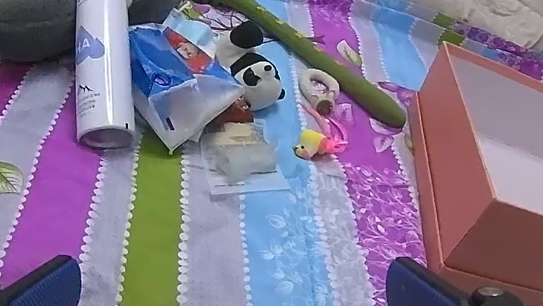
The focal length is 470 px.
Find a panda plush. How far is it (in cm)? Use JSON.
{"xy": [237, 46], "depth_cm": 54.6}
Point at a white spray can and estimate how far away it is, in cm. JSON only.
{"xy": [104, 103], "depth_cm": 44.0}
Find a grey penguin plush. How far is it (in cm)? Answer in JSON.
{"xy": [20, 9], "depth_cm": 45.6}
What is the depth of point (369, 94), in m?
0.609
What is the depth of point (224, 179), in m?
0.466
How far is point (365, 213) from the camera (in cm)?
47.3
